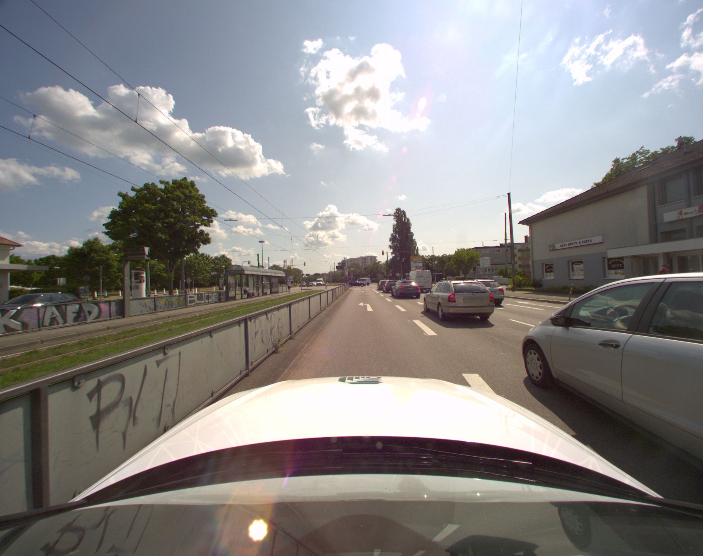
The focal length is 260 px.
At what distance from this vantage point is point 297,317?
7.39m

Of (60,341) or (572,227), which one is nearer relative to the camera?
(60,341)

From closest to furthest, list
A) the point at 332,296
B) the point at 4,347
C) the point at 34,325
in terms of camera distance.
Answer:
the point at 4,347
the point at 34,325
the point at 332,296

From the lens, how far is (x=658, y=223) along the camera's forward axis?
1493 centimetres

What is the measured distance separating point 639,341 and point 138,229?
1301 inches

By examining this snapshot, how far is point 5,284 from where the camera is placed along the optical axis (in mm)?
21039

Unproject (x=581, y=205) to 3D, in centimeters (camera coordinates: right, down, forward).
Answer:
(1707, -528, 1998)

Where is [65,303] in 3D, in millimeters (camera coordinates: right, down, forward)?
(-11121, 1022, 10064)

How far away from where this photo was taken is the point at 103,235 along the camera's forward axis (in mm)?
24066

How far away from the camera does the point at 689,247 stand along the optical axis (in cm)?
1196

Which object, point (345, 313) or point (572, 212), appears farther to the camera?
point (572, 212)

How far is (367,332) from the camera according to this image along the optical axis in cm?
758

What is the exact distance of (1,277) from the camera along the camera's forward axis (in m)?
20.8

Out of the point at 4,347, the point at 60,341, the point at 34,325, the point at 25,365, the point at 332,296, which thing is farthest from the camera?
the point at 332,296

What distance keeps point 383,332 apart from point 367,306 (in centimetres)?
751

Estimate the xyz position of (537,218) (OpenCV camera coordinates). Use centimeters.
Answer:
(1664, -528, 2420)

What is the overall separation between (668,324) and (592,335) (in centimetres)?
56

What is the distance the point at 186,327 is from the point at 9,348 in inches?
155

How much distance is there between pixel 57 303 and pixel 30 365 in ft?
19.8

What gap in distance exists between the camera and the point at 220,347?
329 cm

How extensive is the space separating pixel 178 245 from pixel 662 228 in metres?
38.0

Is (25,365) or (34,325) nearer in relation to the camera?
(25,365)

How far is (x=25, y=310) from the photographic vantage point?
889 cm
